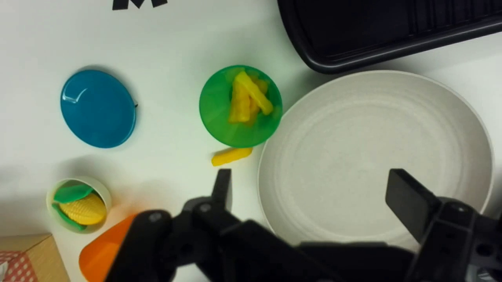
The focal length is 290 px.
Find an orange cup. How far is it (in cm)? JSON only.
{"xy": [103, 250], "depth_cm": 35.1}
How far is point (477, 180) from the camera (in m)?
0.330
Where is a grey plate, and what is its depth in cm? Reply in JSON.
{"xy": [361, 165], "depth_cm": 35.0}
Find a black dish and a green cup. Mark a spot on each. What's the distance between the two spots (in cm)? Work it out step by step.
Black dish: pixel (377, 35), depth: about 30.6 cm
Green cup: pixel (214, 113), depth: about 30.1 cm
Gap across the image: about 19.2 cm
Depth gap = 30.6 - 30.1 = 0.5 cm
Straight-line distance = sqrt(gap across the image^2 + depth gap^2) = sqrt(19.2^2 + 0.5^2) = 19.2 cm
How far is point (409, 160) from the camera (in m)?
0.342
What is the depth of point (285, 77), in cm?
33.1
